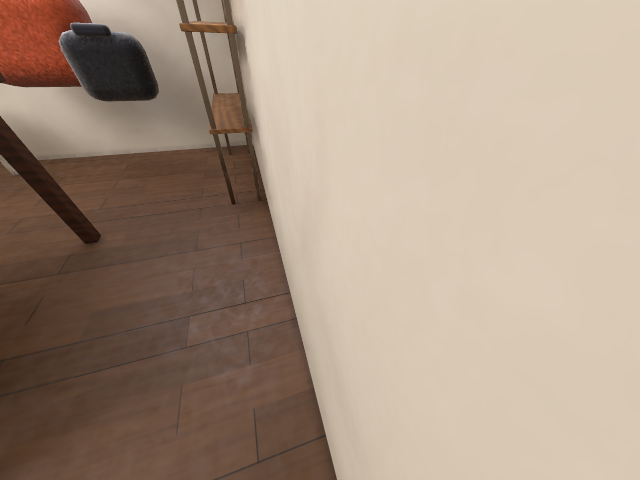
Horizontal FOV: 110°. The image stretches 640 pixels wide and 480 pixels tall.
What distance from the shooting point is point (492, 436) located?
0.315ft

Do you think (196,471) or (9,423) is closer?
(196,471)

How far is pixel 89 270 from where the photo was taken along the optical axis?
3.555 feet

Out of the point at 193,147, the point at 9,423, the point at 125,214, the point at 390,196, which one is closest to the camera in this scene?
the point at 390,196

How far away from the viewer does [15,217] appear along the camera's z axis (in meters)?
1.33

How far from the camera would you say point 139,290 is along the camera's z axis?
1.02 metres

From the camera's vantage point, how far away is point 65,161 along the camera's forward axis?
72.80 inches

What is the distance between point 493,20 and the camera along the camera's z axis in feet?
0.22

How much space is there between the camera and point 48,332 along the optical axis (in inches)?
34.20

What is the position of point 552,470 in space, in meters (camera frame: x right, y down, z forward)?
(0.077, 0.076, 0.075)

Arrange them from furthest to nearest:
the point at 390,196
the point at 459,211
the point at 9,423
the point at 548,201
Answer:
the point at 9,423 > the point at 390,196 > the point at 459,211 > the point at 548,201

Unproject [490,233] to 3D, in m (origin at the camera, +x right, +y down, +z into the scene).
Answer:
(0.061, -0.002, 0.081)

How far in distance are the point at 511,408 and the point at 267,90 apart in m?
0.69

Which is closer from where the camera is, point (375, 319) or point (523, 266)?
point (523, 266)

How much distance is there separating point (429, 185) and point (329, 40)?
15.8cm

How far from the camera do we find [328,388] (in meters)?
0.48

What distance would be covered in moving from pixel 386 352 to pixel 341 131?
0.599 ft

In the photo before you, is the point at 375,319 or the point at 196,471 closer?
the point at 375,319

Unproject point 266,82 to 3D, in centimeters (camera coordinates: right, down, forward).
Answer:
(-13.3, -39.3, 56.7)

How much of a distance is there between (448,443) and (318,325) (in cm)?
35.4

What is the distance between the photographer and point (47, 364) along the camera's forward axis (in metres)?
0.79

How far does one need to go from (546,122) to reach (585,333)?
0.06 meters

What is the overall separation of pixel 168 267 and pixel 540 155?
1334 millimetres
